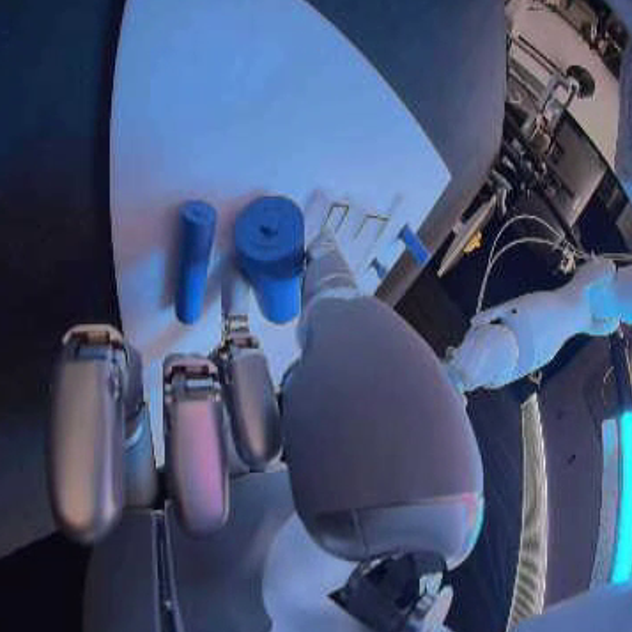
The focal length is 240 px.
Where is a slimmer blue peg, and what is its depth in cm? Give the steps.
Position in the image: (193, 257)
Edge pixels: (182, 320), (200, 200)
Span in the image = √((200 - 182)² + (320 - 200)²) = 121 px
Actual span ≈ 4.8 cm
Distance = focal length × actual span / span in the image = 240 × 4.8 / 121 = 9.5 cm
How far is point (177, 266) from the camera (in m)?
0.098
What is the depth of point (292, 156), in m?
0.109
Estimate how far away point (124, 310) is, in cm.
10.0
